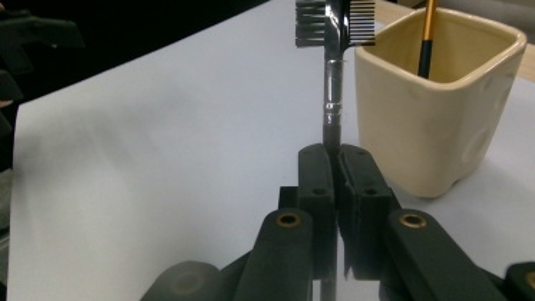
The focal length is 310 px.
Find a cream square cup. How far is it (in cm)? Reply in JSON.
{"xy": [429, 118], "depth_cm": 18.0}
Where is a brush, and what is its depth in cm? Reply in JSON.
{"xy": [425, 37], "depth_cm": 22.3}
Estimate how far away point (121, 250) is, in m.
0.259
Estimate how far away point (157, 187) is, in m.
0.302
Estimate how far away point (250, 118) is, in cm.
35.1
